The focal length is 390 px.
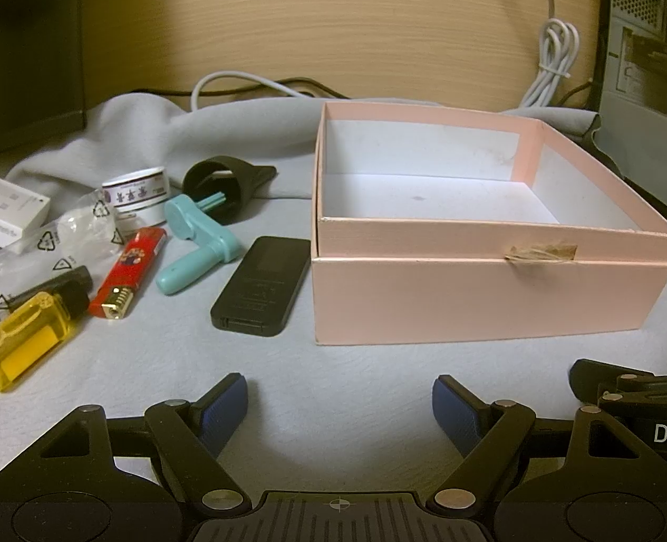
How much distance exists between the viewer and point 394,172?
1.116 feet

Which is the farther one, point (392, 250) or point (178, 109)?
point (178, 109)

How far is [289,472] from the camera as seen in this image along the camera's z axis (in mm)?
132

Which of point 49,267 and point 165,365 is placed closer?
point 165,365

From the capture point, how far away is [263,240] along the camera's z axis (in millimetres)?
257

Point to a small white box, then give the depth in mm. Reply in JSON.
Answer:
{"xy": [5, 213], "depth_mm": 239}

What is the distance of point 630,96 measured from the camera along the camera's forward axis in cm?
35.4

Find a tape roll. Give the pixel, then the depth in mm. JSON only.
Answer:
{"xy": [137, 195], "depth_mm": 260}

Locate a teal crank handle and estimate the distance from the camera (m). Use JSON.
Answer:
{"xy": [200, 268], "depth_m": 0.226}

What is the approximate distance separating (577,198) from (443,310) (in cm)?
18.0

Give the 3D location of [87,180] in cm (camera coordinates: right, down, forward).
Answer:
(-21.8, -8.3, 29.6)

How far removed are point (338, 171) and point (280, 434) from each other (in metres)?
0.25

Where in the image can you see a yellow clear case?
(23, 342)

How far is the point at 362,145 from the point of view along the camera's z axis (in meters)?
0.33

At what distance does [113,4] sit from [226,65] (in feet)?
0.57

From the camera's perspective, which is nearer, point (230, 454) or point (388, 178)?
point (230, 454)

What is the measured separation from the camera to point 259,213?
297mm

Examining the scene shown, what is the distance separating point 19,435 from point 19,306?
8.3 centimetres

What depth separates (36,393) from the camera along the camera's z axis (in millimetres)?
151

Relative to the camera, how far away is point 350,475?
0.431 ft

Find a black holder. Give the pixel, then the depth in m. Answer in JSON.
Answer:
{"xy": [226, 184], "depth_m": 0.278}

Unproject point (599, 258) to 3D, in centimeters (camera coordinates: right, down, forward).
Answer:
(13.0, -0.8, 16.1)

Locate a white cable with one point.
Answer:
(553, 63)
